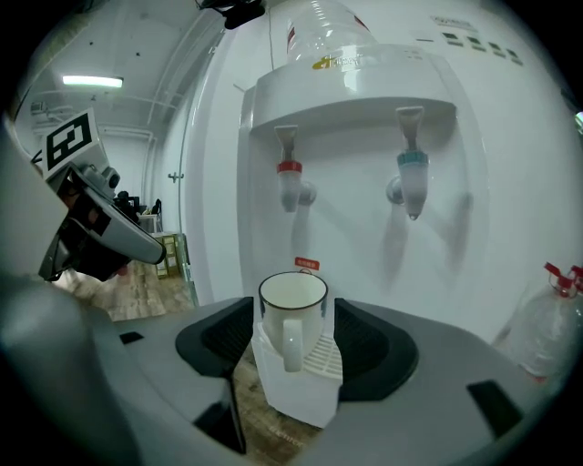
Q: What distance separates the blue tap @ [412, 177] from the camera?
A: 7.8 cm.
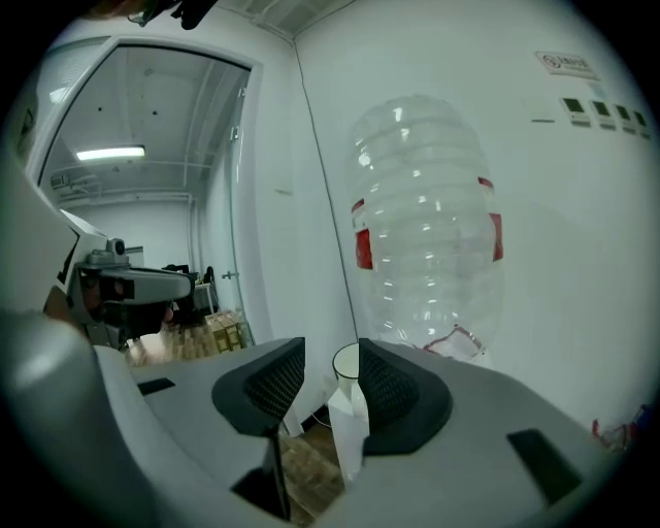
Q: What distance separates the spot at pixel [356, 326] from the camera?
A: 58.1 cm.
